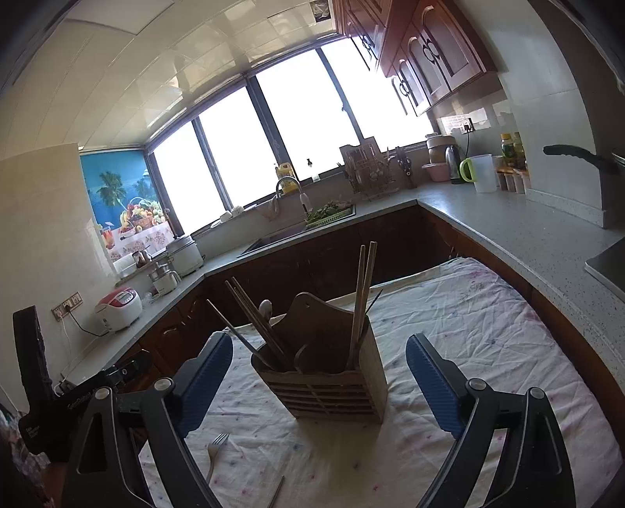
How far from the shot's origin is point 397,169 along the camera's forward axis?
147.5 centimetres

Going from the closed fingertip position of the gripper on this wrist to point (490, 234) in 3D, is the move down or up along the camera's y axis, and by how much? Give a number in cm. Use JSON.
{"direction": "up", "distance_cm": 12.3}

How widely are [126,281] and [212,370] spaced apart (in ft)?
6.237

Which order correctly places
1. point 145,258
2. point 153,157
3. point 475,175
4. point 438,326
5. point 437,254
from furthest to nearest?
point 153,157
point 145,258
point 437,254
point 475,175
point 438,326

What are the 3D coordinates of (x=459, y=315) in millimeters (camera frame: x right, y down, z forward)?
(266, 88, 388)

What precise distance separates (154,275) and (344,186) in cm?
150.6

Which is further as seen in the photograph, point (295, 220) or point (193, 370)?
point (295, 220)

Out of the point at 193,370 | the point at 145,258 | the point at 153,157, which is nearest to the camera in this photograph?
the point at 193,370

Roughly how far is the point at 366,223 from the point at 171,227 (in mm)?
2036

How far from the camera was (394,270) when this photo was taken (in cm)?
133.6

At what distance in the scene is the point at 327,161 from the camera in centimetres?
183.2

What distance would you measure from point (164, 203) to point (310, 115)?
170.6 centimetres

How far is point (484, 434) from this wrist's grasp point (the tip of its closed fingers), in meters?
0.098

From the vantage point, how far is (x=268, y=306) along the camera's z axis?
0.342m

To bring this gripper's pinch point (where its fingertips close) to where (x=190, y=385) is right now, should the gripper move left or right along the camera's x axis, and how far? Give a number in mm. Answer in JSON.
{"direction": "left", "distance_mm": 49}

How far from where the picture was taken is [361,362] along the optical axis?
9.11 inches

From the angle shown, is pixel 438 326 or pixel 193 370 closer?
pixel 193 370

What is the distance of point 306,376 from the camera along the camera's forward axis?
0.262 m

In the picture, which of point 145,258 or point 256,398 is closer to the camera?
point 256,398

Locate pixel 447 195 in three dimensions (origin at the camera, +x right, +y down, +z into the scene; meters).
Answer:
(0.625, -0.352, 1.005)

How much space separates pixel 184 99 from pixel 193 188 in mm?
937

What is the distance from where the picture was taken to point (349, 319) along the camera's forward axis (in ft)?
0.928

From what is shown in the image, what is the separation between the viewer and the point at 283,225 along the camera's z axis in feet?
6.185

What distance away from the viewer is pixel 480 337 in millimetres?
318

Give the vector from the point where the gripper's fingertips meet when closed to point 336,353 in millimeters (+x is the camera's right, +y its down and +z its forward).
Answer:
(23, 73, 167)

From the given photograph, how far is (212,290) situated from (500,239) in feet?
5.403

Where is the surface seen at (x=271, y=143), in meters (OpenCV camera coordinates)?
(-0.395, -1.061, 1.840)
